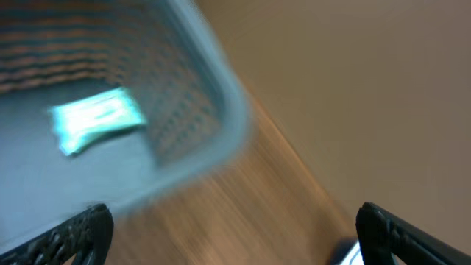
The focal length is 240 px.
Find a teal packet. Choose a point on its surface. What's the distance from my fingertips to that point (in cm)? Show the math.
Where the fingertips would meet: at (233, 217), depth ~ 9.5 cm
Teal packet: at (90, 118), depth ~ 39.1 cm
Forward = object depth - fingertip depth = 39.1 - 9.5 = 29.6 cm
Right of the fingertips ~ -23.8 cm
Down from the fingertips ~ -5.8 cm
Straight-line distance = sqrt(forward**2 + right**2 + down**2) = sqrt(29.6**2 + (-23.8)**2 + (-5.8)**2) = 38.4 cm
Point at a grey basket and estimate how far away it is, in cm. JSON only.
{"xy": [84, 47], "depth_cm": 37.3}
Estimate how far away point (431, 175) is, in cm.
45.2
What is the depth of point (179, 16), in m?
0.274
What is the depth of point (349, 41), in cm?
44.8
